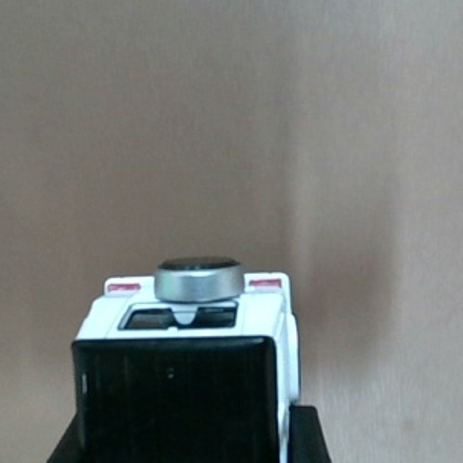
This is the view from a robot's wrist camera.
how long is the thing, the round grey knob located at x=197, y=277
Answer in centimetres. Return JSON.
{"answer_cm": 2.0}
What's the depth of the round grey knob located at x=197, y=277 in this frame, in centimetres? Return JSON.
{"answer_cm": 13.2}
